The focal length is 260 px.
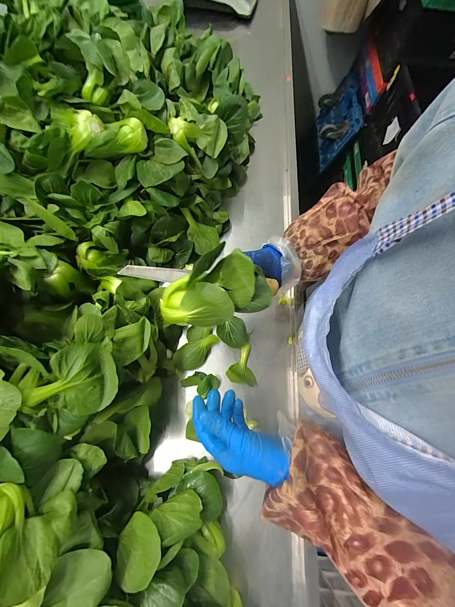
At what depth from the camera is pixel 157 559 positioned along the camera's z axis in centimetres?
27.6

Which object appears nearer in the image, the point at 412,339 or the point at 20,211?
the point at 412,339

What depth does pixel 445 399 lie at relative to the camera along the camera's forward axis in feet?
0.49

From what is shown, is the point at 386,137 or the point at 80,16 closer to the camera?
the point at 80,16

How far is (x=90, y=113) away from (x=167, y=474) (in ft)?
1.74

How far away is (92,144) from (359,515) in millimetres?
561

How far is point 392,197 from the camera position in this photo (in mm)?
220

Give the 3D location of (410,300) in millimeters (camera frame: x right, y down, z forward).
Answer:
(130, -2, 181)

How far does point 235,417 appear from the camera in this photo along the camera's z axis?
33.0cm

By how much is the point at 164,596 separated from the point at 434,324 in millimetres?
378

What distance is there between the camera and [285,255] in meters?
0.35

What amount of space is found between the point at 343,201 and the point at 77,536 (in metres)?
0.51

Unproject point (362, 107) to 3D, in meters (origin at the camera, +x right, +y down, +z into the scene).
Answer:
(0.576, -0.835, 1.085)

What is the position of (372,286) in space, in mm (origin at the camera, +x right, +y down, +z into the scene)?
(115, -13, 203)

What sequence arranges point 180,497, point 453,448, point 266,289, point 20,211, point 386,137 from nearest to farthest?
point 453,448
point 266,289
point 180,497
point 20,211
point 386,137

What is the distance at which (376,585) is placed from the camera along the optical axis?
8.30 inches

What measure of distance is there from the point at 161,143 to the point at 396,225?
0.41 m

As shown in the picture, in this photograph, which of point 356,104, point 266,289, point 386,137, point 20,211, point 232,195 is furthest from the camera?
point 356,104

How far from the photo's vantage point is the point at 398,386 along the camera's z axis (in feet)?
0.57

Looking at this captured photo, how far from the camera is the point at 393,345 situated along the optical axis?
0.18m

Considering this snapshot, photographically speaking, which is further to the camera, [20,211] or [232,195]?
[232,195]

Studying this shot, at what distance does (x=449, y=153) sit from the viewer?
0.18m

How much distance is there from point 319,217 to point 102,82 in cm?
38.1
